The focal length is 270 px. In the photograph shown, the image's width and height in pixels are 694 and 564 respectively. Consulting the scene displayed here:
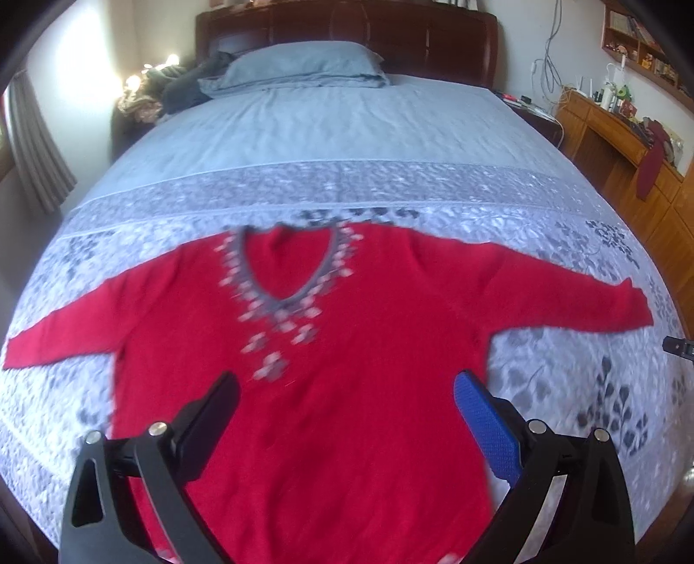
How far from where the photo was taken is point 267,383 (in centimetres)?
24.7

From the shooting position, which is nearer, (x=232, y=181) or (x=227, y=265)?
(x=227, y=265)

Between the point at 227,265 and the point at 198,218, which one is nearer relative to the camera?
the point at 227,265

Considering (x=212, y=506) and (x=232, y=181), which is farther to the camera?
(x=232, y=181)

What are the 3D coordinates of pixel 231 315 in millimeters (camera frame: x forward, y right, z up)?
(296, -136, -24)

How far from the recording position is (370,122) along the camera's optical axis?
63.3 cm

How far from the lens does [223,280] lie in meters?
0.33

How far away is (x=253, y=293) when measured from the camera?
0.32 meters

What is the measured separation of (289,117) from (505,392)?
0.84 metres

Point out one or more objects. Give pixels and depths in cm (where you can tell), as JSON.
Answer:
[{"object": "pillow", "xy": [299, 65]}, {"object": "curtain", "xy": [34, 143]}, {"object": "red knit sweater", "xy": [347, 369], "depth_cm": 25.9}, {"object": "grey leaf-patterned quilt", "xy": [585, 390]}]

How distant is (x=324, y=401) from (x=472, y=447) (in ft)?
0.49

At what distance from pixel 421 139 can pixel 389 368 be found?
1.925 feet

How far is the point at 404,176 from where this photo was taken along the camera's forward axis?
47.2cm

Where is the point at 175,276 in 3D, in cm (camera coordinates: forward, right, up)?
(32.6, -24.5, 2.7)

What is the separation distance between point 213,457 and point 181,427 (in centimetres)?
18.1

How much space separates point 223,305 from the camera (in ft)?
1.00

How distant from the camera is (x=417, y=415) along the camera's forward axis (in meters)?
0.23

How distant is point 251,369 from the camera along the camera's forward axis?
255 mm
